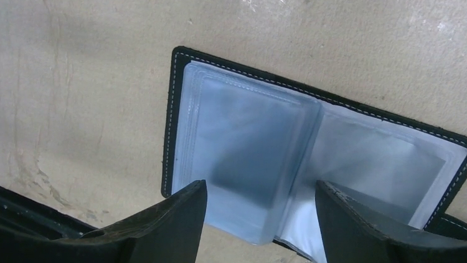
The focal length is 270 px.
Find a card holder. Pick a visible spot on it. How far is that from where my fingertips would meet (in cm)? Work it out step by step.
Where the fingertips would meet: at (260, 190), depth ≈ 14.8 cm
Card holder: at (266, 135), depth ≈ 13.9 cm
Ahead = object depth − fingertip depth = 13.9 − 14.8 = -0.9 cm
Right of the fingertips ≈ 0.4 cm
Down from the fingertips ≈ -3.0 cm
Straight-line distance = √(ahead² + right² + down²) = √((-0.9)² + 0.4² + (-3.0)²) = 3.2 cm
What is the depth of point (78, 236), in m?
0.246
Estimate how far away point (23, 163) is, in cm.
23.7
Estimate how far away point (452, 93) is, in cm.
11.7
